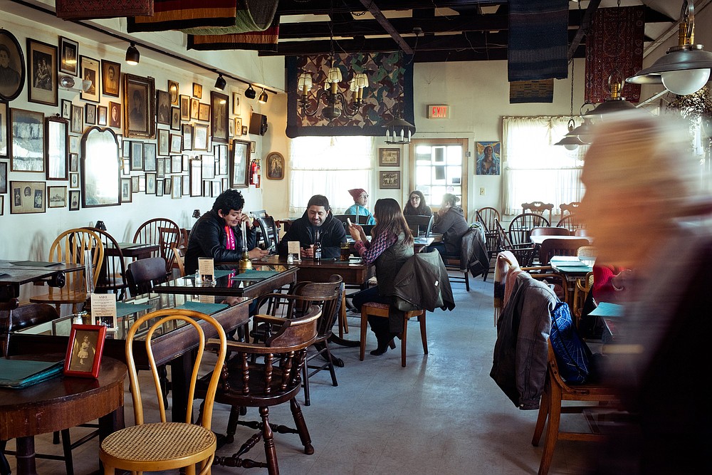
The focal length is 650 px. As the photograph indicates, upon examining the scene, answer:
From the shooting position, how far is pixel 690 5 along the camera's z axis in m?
3.25

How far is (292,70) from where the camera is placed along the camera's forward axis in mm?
10234

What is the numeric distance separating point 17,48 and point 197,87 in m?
3.42

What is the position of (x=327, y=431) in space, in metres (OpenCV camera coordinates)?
(-0.17, 1.16, 3.89)

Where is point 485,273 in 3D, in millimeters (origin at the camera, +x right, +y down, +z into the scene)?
(1937, 541, 9703)

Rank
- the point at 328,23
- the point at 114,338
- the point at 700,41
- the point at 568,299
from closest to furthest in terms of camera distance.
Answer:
the point at 114,338 → the point at 568,299 → the point at 700,41 → the point at 328,23

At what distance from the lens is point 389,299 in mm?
5344

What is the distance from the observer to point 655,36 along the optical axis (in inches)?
371

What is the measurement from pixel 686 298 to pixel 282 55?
408 inches

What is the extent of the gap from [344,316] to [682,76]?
3701 millimetres

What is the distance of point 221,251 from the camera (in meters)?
5.41

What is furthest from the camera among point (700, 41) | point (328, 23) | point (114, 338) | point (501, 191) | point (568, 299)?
point (501, 191)

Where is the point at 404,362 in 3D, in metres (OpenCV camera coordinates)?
(0.39, 1.02, 5.28)

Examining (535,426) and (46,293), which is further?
(46,293)

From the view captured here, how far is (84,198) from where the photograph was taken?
7164mm

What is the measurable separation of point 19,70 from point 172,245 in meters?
2.59

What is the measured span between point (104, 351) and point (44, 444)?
4.10 ft

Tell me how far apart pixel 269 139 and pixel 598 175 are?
10.9 meters

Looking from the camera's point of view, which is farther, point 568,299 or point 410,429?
point 568,299

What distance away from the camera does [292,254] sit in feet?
18.9

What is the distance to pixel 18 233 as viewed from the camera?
20.8 ft

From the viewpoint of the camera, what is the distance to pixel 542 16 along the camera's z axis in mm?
5805

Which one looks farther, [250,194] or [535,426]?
[250,194]
